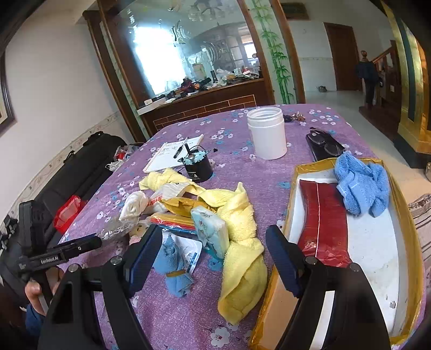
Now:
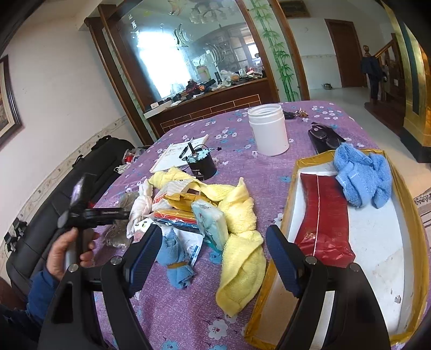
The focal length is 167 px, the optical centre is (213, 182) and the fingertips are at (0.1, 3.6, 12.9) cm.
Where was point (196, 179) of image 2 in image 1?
[192, 182]
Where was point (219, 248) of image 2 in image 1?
[219, 256]
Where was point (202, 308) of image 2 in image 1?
[203, 317]
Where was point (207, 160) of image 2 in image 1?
[203, 163]
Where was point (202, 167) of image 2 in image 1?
[198, 169]
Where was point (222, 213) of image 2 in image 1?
[224, 222]
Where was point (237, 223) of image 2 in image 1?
[238, 231]
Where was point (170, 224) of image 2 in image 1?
[167, 230]
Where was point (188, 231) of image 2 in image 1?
[186, 237]
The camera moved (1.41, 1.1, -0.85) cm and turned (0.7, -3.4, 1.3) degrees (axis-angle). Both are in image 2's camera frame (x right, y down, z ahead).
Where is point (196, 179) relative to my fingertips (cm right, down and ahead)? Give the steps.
Same point in image 1: (192, 182)
Lens distortion: small
Without the rotation = (192, 182) rotated by (-0.7, 3.4, -1.3) degrees = (202, 184)
Parallax in x = 202 - 196 = 6 px, too small to triangulate
Depth ≈ 35.5 cm
Right of the camera ≈ -3.7 cm
Down from the camera ≈ -0.5 cm
Offset = (right, down, depth) - fingertips = (-3.7, -0.5, 35.5) - (0.1, 3.6, 12.9) = (-3.8, -4.1, 22.6) cm
Would the fingertips close on that exact spot? no
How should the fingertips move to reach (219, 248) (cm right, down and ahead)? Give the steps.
Same point in image 1: (219, 256)
Lens distortion: small
Without the rotation = (219, 256) rotated by (-0.7, 3.4, -1.3) degrees = (231, 259)
Parallax in x = 231 - 219 = 12 px
Pixels from centre = 231 - 213 = 18 px
Depth = (focal length × move right - pixels from centre × move ahead) / parallax = (167 × 1.41 - 18 × (-0.85)) / 12 = (235.47 - (-15.3)) / 12 = 250.77 / 12 = 20.9 cm
Right of the camera ≈ 0.8 cm
Down from the camera ≈ 8.8 cm
Offset = (right, down, depth) - fingertips = (0.8, 8.8, 20.9) - (0.1, 3.6, 12.9) = (0.7, 5.2, 8.0) cm
Would the fingertips close on that exact spot? no
